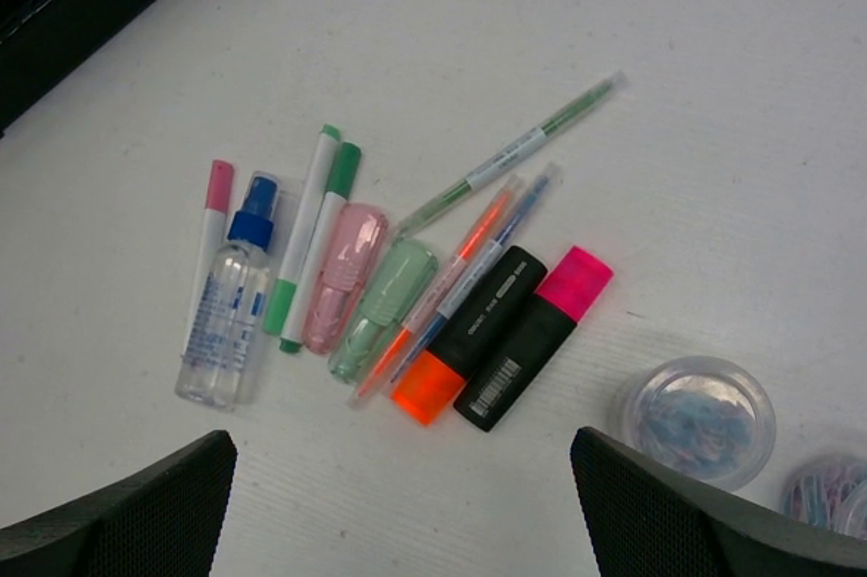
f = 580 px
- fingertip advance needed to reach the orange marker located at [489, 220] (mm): 176
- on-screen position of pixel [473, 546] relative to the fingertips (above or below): below
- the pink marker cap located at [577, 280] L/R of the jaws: right
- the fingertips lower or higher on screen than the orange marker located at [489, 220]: lower
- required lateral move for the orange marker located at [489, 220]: right
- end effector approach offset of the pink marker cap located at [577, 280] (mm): 137
